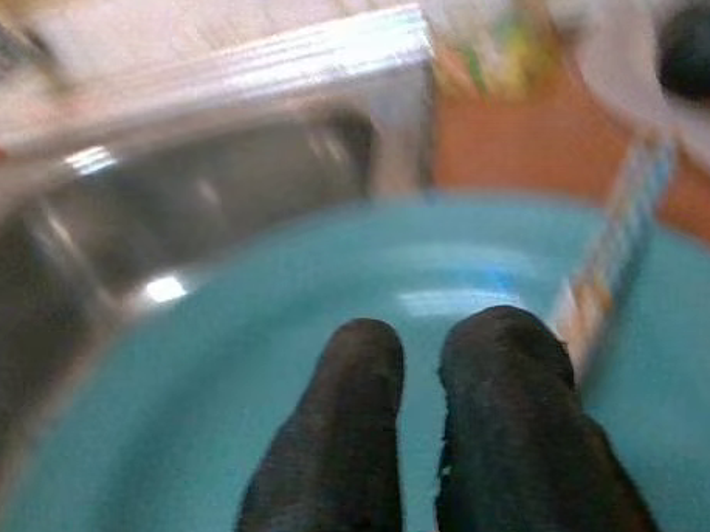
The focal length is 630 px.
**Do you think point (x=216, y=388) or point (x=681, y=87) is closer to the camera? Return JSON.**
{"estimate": "point (x=216, y=388)"}

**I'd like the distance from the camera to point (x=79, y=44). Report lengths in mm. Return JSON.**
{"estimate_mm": 596}

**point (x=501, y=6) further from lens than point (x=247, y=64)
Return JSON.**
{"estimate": false}

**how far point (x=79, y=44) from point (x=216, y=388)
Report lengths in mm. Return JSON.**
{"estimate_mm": 498}

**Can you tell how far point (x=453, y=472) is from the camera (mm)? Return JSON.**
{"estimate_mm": 76}

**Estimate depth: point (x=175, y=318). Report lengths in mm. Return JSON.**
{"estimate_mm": 236}

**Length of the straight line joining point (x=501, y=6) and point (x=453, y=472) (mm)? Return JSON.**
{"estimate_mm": 364}

